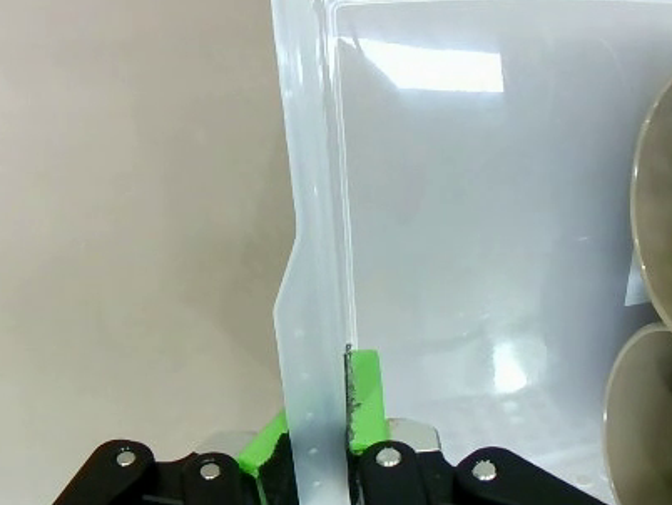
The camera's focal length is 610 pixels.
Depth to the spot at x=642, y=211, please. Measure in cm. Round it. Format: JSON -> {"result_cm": 18}
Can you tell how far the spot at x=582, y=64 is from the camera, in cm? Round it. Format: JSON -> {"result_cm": 18}
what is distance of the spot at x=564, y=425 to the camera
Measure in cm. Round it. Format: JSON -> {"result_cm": 24}
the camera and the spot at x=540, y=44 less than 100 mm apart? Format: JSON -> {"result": false}
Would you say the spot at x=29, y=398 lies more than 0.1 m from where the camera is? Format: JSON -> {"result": true}
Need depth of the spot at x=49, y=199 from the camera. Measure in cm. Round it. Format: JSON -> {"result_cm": 21}
